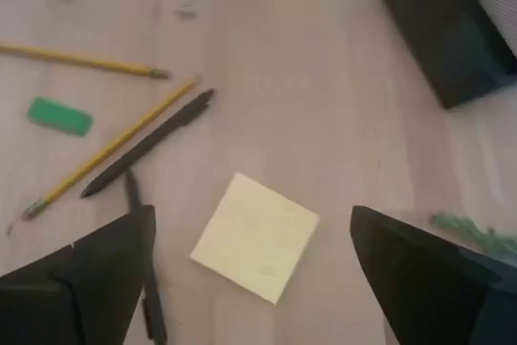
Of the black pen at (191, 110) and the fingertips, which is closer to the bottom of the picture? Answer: The fingertips.
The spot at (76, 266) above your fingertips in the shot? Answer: No.
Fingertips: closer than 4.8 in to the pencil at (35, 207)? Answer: No.
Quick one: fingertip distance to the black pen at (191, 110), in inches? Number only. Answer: 7.3
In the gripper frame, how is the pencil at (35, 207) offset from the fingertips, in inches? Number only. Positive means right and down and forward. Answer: -6.4, 2.2, 4.7
